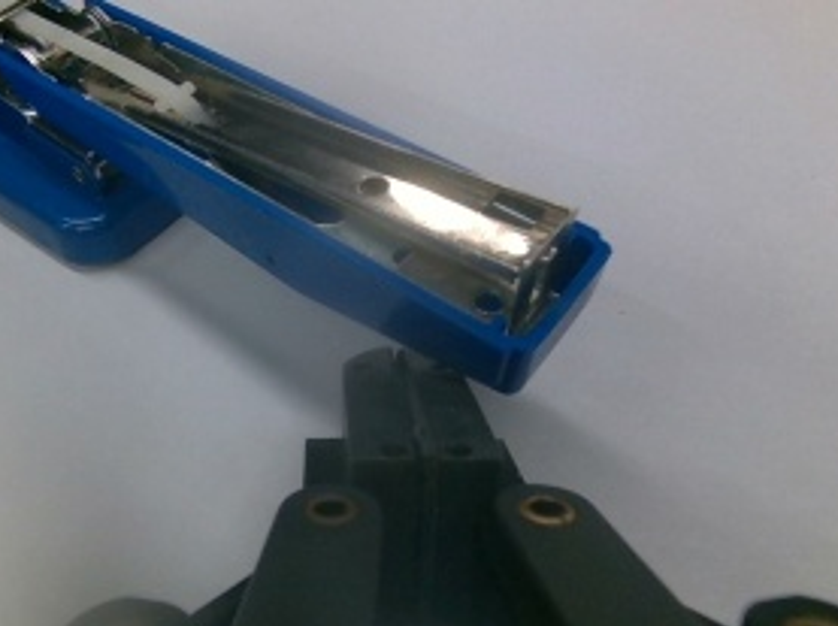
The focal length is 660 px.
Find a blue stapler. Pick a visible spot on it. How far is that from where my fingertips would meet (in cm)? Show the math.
Where the fingertips would meet: pixel (389, 412), depth: about 11.2 cm
Blue stapler: pixel (101, 128), depth: about 11.5 cm
Forward = object depth - fingertip depth = 11.5 - 11.2 = 0.3 cm
Right of the fingertips: about -5.0 cm
Down from the fingertips: about -5.0 cm
Straight-line distance = sqrt(forward^2 + right^2 + down^2) = sqrt(0.3^2 + (-5.0)^2 + (-5.0)^2) = 7.1 cm
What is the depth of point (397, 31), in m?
0.178
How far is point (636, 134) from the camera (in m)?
0.156
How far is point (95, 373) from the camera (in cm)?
12.1
